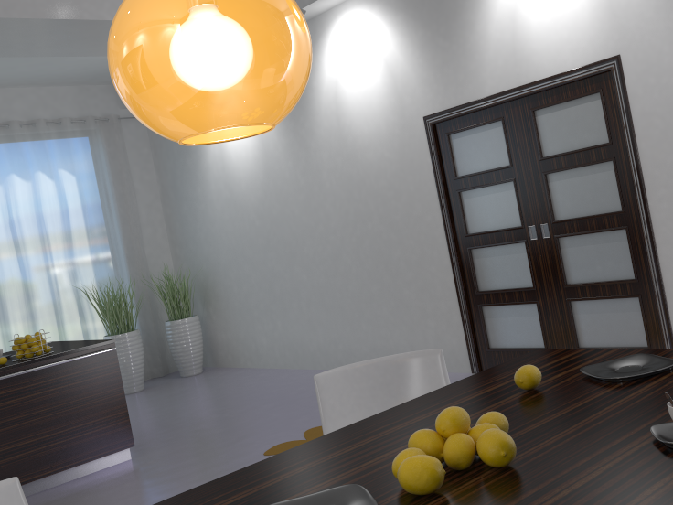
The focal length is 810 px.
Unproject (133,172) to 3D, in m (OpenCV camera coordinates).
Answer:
(-2.41, -0.96, 9.75)

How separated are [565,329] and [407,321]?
1.58 m

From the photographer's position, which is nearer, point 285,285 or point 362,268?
point 362,268

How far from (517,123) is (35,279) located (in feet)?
18.6

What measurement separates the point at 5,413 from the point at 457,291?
10.9 ft

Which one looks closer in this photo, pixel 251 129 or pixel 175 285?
pixel 251 129

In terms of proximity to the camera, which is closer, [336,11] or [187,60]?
[187,60]

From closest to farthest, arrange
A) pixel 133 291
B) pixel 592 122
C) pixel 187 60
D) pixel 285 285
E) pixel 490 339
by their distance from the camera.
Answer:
pixel 187 60 < pixel 592 122 < pixel 490 339 < pixel 285 285 < pixel 133 291

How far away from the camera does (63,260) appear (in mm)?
9025

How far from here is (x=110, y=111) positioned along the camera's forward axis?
31.6ft

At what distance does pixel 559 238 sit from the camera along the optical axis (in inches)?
220

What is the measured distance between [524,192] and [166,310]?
4859 mm

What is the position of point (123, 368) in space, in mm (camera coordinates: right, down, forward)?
(-2248, 1222, 8727)

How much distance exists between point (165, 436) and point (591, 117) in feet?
12.9

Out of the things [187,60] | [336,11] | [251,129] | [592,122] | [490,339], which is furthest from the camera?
[336,11]

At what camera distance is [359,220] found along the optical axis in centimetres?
714

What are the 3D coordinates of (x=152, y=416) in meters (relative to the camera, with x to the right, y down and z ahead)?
(-1.62, 1.44, 7.26)

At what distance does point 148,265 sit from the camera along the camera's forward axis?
975 cm

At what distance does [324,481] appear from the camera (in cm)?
181

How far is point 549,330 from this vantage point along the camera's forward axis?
19.0ft

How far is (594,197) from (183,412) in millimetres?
3987

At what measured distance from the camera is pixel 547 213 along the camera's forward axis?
5.62 m

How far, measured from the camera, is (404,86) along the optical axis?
6.45m
